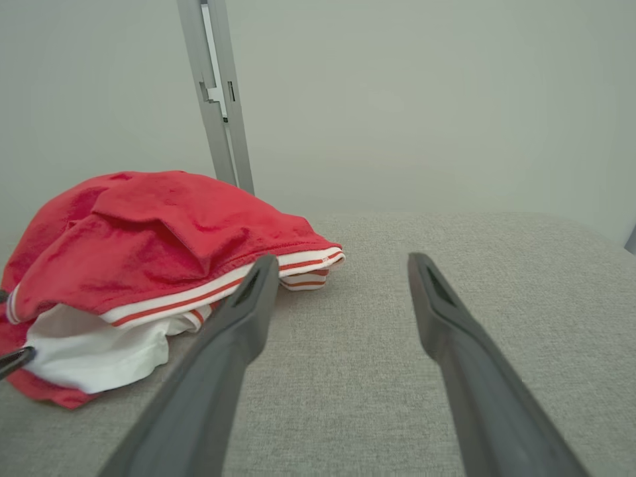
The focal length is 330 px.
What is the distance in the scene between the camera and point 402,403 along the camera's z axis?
0.195 metres

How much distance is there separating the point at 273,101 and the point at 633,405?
653 mm

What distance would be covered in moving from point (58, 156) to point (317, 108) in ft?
1.890

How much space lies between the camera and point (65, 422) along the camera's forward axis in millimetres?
195

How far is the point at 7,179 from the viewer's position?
755 millimetres

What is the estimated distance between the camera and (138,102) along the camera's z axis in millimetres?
659

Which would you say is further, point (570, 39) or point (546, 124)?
point (546, 124)

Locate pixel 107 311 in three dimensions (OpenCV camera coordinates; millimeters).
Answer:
(-123, 43, 195)

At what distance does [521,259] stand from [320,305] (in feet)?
0.689

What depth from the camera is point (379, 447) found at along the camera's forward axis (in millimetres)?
175

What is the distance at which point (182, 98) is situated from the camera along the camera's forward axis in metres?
0.650

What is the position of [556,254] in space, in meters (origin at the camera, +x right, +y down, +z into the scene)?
(0.247, 0.016, 0.327)

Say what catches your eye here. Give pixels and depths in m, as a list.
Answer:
- pale plain wall [437, 100]: 0.627 m
- grey metal post [218, 100]: 0.650 m

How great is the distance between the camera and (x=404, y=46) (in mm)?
584

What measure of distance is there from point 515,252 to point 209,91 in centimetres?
60.1

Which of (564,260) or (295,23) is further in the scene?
(295,23)

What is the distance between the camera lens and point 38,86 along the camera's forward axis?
648 millimetres
